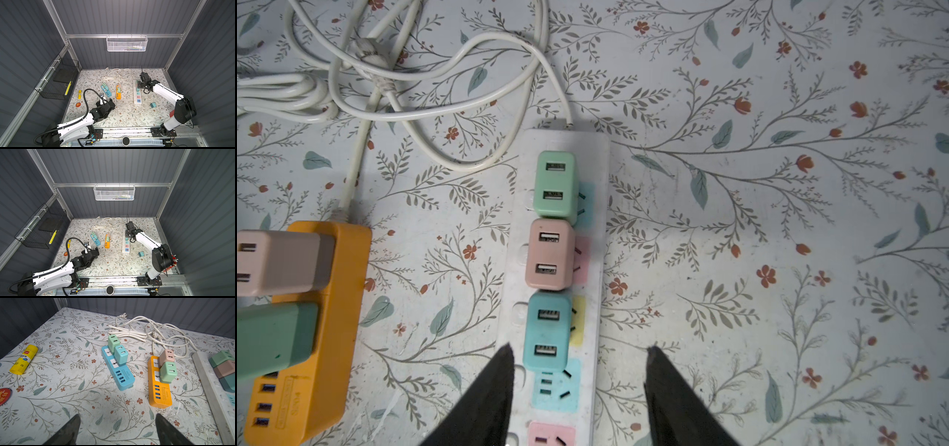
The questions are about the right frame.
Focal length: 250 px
How wide is the green plug at pixel (555,183) from the gripper's point of view, in centimeters? 2.8 centimeters
Could you tell me how long the green plug at pixel (555,183) is in the real world, in centimeters? 4.1 centimeters
Find the depth of the teal plug at pixel (547,332). I need it in centimeters. 14.5 centimeters
